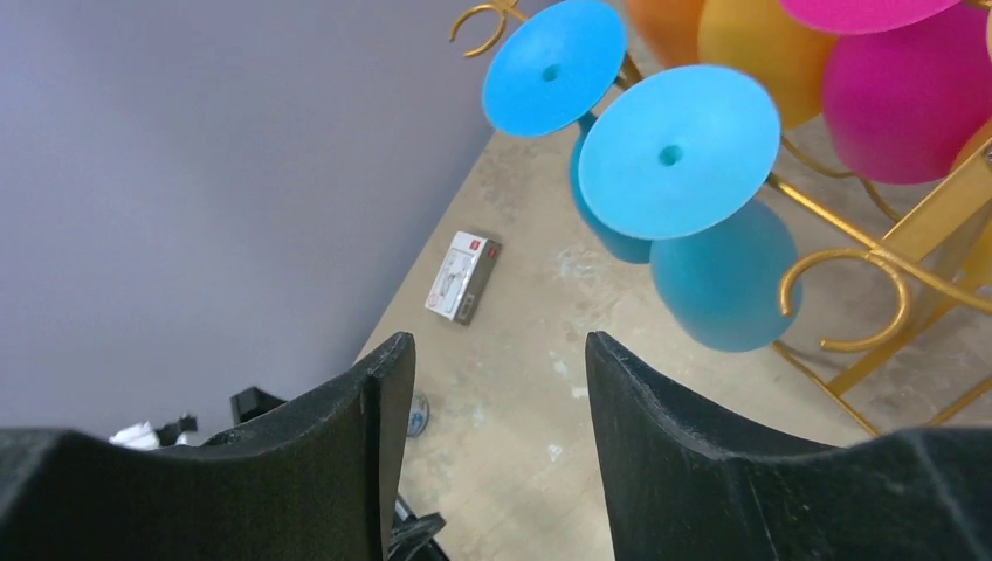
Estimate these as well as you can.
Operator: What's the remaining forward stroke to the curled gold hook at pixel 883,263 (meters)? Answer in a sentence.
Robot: The approach-axis offset between the TCP and the curled gold hook at pixel 883,263 is 0.021 m.
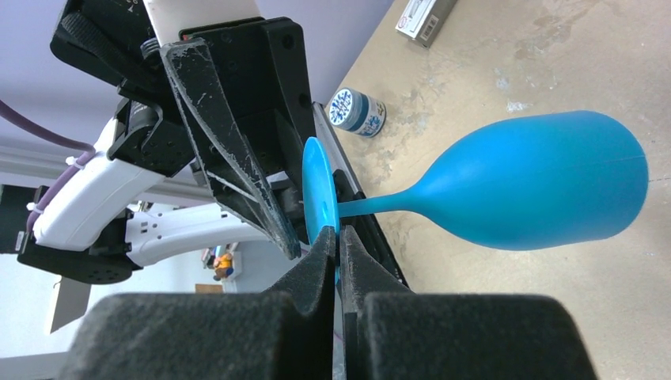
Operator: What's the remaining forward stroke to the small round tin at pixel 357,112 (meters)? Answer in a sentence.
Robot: The approach-axis offset between the TCP and the small round tin at pixel 357,112 is 0.346 m.
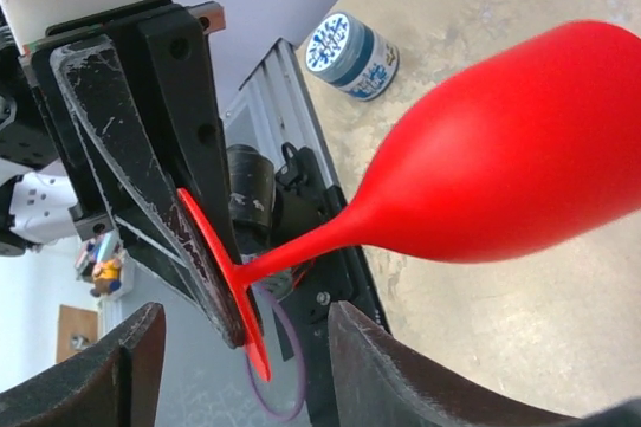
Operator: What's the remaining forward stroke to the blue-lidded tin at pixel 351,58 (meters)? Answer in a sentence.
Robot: The approach-axis offset between the TCP and the blue-lidded tin at pixel 351,58 is 0.367 m.
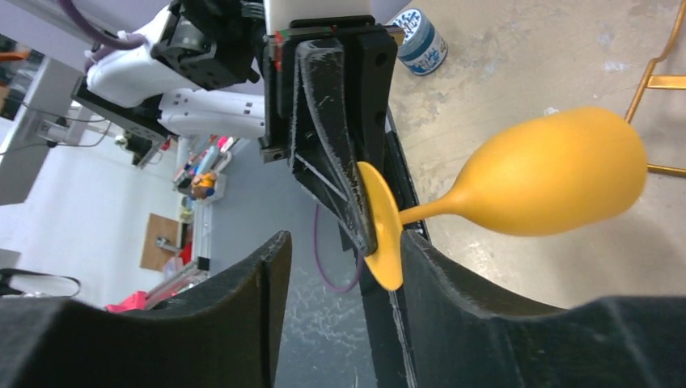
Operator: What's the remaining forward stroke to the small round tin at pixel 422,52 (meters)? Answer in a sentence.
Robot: The approach-axis offset between the TCP and the small round tin at pixel 422,52 is 0.378 m.
